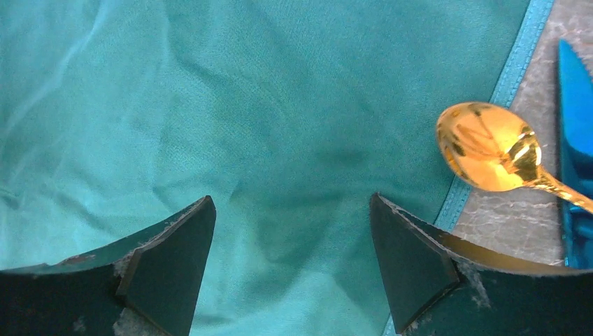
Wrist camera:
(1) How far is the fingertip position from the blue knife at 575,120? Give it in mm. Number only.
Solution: 130
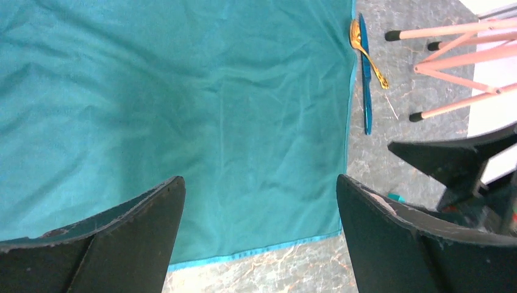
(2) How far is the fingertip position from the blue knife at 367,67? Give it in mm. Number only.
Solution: 418
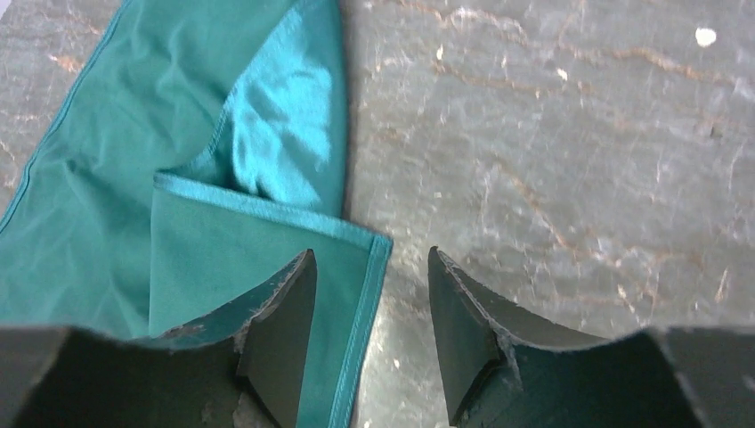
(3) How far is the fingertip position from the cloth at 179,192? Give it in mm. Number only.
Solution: 119
